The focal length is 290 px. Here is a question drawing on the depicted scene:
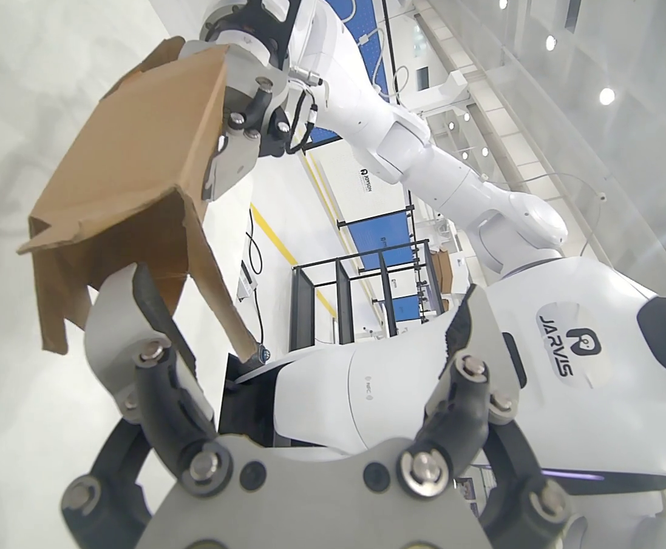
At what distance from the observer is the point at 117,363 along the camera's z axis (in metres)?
0.078

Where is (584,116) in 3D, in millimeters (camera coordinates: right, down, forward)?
(3281, -2056, 3673)

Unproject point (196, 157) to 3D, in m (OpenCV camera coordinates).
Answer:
(-0.052, -0.045, 0.107)

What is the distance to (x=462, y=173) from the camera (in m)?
0.463

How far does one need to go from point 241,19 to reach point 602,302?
0.474 m

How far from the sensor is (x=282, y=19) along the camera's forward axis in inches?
8.12

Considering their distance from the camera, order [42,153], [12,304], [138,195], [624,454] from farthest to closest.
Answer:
[624,454]
[42,153]
[12,304]
[138,195]

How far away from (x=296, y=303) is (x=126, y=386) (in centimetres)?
223.8

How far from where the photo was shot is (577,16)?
10.958 ft

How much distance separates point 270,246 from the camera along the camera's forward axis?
212.8 centimetres

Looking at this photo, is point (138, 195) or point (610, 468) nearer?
point (138, 195)

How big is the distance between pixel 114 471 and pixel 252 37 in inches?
9.83

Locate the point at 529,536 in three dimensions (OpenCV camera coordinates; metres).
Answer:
(0.040, 0.053, 0.056)

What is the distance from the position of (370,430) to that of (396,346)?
149 millimetres

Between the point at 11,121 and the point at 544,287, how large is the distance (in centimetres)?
59.0

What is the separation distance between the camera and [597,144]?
3602 mm

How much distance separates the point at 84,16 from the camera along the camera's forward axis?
0.282 meters

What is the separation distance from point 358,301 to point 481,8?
531.9 centimetres

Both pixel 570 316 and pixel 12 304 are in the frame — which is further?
pixel 570 316

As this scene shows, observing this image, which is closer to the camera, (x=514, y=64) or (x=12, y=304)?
(x=12, y=304)

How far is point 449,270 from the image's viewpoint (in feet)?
6.692

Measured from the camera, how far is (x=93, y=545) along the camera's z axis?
0.051 metres

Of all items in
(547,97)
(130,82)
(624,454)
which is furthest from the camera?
(547,97)
